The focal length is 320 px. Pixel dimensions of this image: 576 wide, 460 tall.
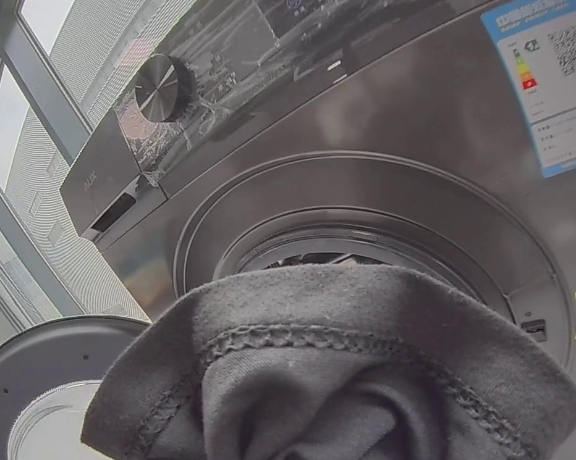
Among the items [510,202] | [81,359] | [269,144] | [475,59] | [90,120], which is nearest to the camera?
[475,59]

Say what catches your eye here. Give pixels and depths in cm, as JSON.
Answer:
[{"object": "garment", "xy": [338, 410], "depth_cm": 6.9}, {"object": "washing machine", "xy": [413, 176], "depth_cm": 23.0}]

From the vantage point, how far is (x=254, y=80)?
0.750 feet

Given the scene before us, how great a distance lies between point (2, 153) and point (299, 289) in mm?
2605

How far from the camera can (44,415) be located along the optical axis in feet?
1.00

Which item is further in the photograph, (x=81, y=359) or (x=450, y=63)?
(x=81, y=359)

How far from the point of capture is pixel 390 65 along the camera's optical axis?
19.9 cm

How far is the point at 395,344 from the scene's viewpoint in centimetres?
7.0

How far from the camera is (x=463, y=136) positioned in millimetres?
203

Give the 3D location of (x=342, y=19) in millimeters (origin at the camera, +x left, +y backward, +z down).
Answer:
(-37, -190, -134)

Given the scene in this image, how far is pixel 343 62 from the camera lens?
0.21 metres

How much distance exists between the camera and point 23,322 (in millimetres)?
2595

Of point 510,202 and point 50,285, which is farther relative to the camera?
point 50,285

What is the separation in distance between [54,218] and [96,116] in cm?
92.1

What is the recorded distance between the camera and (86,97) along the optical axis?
47.07 inches

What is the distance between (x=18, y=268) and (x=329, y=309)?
3486 mm

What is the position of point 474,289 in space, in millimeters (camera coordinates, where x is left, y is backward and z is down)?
(-158, -252, 45)

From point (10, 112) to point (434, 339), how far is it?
2.25 metres
